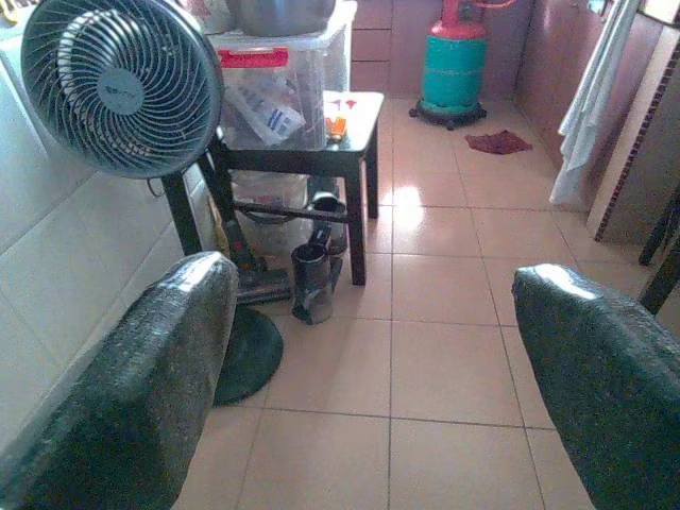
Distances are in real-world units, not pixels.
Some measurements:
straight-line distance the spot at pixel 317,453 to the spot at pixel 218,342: 87.3 cm.
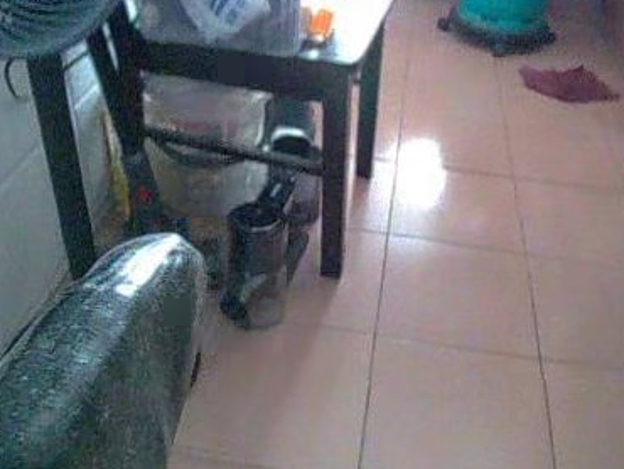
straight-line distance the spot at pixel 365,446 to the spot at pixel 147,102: 64.6 cm.
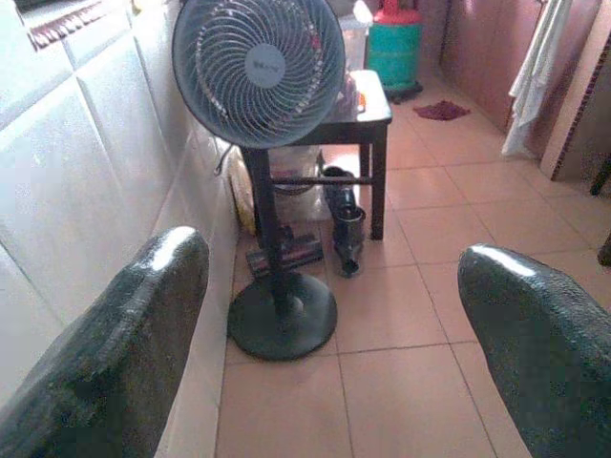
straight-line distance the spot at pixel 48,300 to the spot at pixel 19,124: 14.5 cm.
